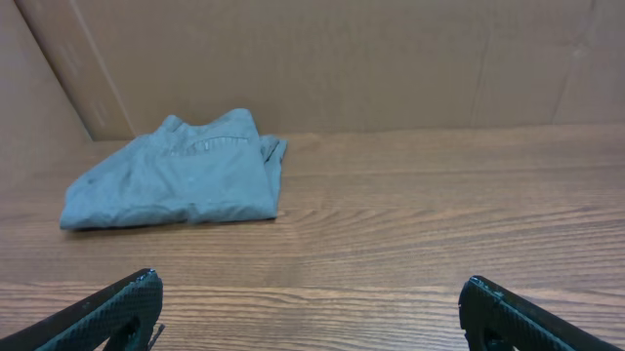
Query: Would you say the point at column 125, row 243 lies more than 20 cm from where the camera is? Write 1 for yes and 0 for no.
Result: 1
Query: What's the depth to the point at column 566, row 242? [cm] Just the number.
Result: 32.5
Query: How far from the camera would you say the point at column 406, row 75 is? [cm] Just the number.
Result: 54.1
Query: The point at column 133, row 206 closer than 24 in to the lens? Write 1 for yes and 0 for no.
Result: 1
